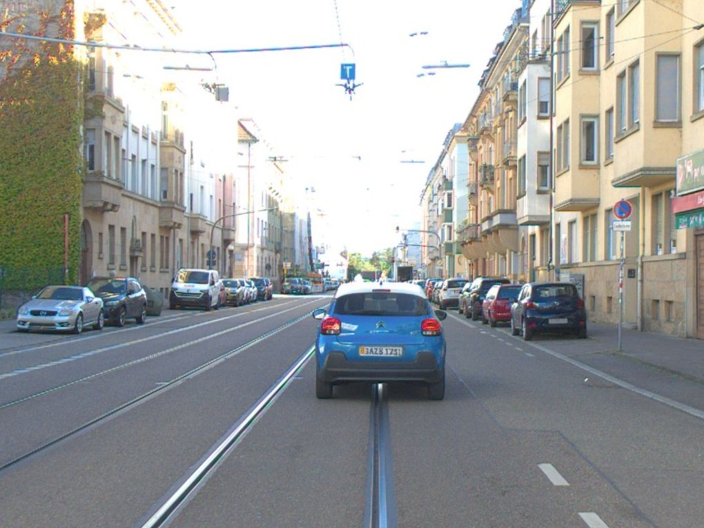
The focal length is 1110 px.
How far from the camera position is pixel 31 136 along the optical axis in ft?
150

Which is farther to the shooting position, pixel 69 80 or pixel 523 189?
pixel 523 189

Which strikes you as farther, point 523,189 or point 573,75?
point 523,189

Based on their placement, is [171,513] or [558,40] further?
[558,40]

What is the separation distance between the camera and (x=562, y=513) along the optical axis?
7.57 meters

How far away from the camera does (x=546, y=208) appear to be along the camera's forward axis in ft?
164

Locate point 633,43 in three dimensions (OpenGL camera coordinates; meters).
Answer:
(7.51, 5.60, -29.51)

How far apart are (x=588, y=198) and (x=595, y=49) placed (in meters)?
5.04

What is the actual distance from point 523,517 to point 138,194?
51832 millimetres

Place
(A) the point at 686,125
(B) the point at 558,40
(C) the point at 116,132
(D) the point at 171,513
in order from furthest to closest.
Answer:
(C) the point at 116,132
(B) the point at 558,40
(A) the point at 686,125
(D) the point at 171,513

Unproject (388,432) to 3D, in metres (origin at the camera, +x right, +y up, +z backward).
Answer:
(0.38, -1.69, -11.71)

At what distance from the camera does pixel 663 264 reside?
29805 millimetres

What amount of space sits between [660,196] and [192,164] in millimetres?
46502

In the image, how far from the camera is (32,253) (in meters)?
45.7

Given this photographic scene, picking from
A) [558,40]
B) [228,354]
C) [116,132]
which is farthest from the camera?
[116,132]

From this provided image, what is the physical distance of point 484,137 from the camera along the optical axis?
74.7 m

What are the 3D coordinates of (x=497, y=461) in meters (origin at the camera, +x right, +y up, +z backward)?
(1.30, -1.67, -9.83)

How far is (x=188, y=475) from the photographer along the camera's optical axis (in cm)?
926

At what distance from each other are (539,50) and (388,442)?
45.3m

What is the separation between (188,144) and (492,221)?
66.0 ft

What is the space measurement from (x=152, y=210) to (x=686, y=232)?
126 ft

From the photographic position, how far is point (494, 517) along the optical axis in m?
7.44

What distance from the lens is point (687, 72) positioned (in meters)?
27.9
